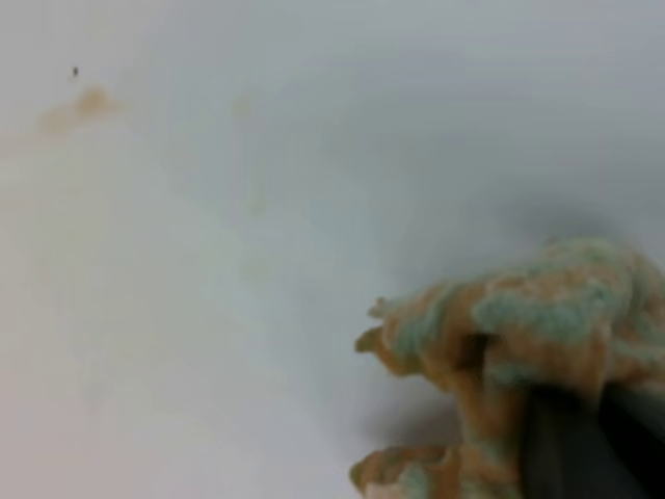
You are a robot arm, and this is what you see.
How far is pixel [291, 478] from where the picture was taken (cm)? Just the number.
20.9
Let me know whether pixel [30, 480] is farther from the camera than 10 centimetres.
Yep
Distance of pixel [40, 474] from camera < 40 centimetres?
Yep
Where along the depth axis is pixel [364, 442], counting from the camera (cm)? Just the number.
20.9
